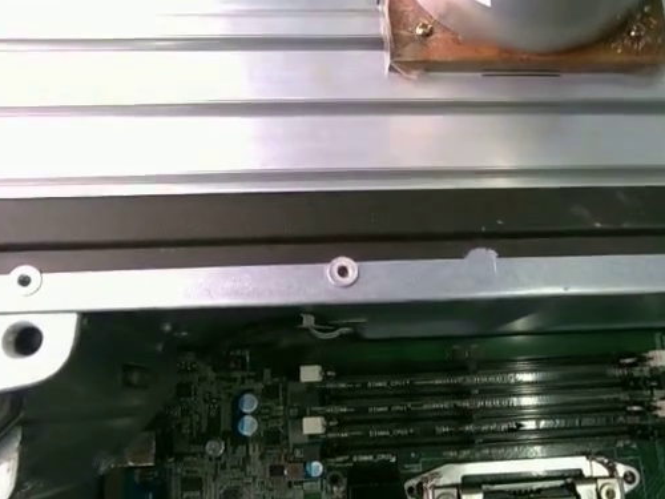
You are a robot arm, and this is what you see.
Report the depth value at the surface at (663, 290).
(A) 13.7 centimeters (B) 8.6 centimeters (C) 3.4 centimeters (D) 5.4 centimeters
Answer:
B
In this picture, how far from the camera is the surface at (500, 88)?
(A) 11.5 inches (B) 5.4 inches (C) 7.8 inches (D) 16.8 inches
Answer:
A
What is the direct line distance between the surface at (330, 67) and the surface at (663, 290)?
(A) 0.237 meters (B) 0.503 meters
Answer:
A
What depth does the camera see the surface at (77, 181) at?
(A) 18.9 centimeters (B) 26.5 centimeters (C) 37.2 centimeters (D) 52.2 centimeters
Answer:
B
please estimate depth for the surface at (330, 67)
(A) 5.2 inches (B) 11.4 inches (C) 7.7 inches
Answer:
B
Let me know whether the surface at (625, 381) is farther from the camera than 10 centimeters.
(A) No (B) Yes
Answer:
B
